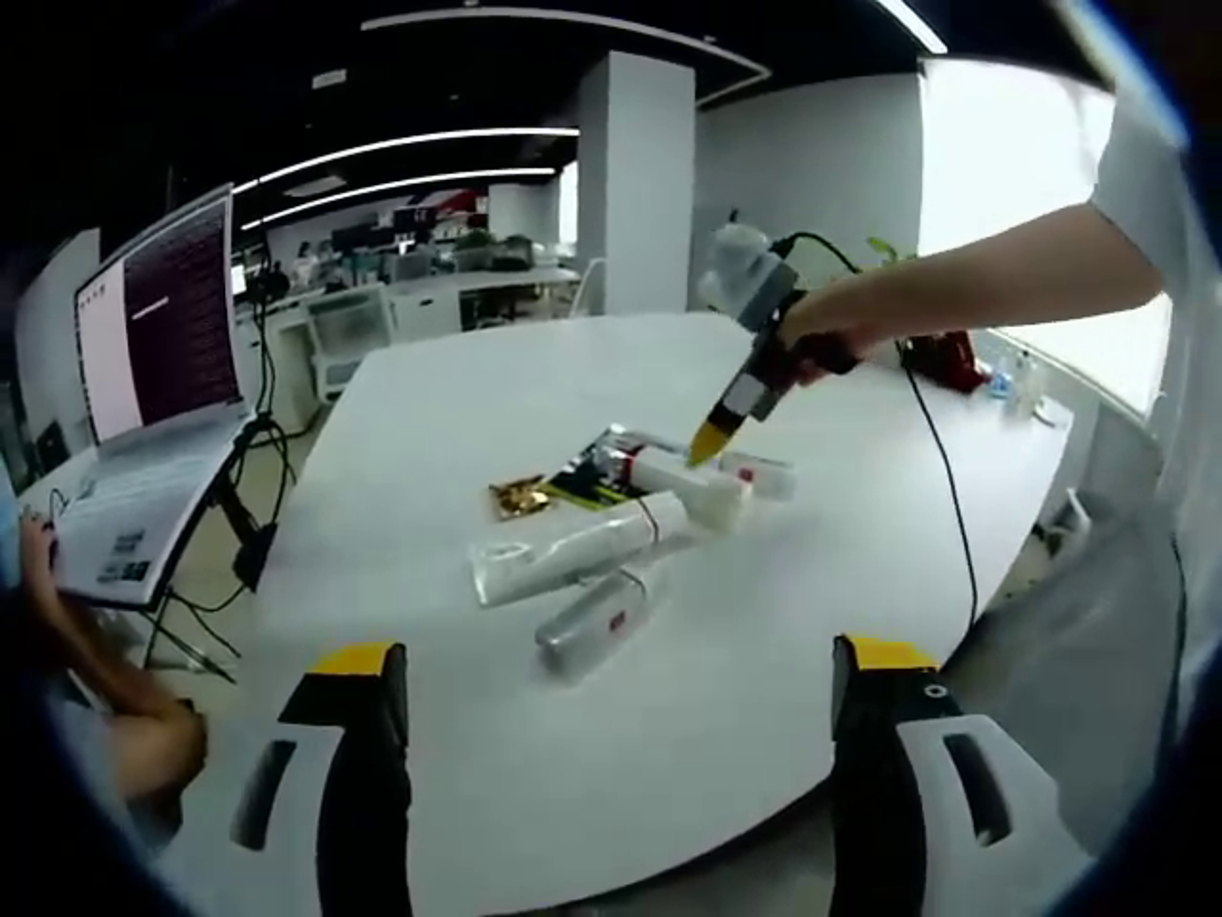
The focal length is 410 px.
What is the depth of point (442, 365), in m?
0.805
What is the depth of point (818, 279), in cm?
250.1
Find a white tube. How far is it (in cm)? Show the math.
Pixel: (537, 554)
Edge pixels: (474, 573), (685, 512)
Apparent size = √((685 − 474)² + (573 − 512)²) = 220 px
True size ≈ 19.2 cm
Depth = focal length × true size / apparent size = 410 × 19.2 / 220 = 35.8 cm
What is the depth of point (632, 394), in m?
0.653
